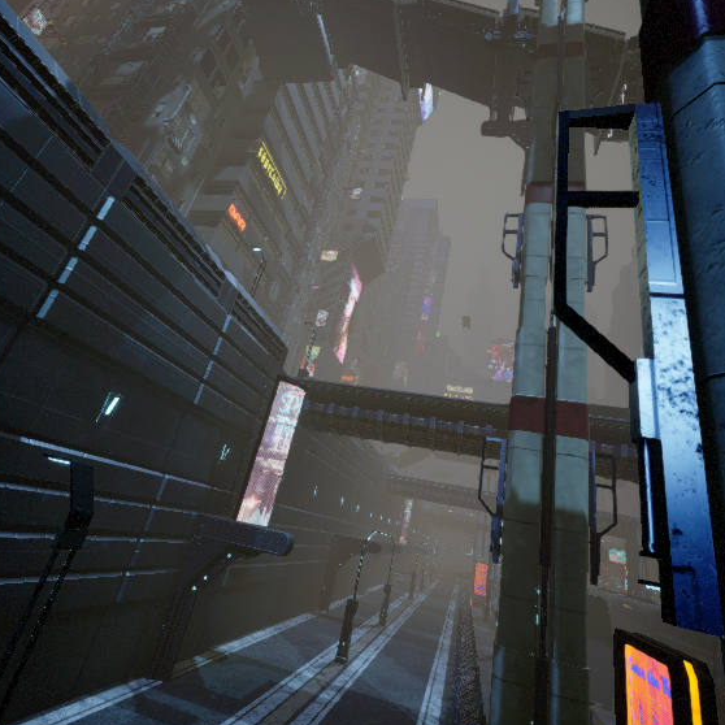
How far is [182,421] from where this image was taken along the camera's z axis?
14.6m

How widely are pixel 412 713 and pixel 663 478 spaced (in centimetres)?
1803

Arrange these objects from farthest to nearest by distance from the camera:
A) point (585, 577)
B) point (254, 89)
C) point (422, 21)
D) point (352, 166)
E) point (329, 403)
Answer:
point (352, 166)
point (254, 89)
point (422, 21)
point (329, 403)
point (585, 577)

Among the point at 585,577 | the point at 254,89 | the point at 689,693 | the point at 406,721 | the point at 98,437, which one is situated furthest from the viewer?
the point at 254,89

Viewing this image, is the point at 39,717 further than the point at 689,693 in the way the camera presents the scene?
Yes

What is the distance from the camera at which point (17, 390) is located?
30.8 ft

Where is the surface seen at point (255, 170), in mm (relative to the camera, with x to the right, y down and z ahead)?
(-8669, -15658, 33639)

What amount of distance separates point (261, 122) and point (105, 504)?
104 feet

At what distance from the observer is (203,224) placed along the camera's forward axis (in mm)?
30592

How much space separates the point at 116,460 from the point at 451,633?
29119 mm

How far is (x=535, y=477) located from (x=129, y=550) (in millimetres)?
11991

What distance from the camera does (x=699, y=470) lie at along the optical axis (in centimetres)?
199

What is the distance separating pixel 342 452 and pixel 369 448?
10501 millimetres

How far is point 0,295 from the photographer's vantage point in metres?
8.62

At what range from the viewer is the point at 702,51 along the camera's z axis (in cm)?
271

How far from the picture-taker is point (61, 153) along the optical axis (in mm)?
9335

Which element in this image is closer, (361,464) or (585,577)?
(585,577)

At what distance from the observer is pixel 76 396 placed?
10715 mm

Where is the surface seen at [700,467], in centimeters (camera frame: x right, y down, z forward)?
(166, 51, 199)

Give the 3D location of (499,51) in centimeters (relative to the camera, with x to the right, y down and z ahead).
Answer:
(830, -1883, 2399)

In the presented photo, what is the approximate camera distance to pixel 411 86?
30319 mm

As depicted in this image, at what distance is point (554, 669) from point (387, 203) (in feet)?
216

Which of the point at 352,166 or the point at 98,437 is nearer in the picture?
the point at 98,437
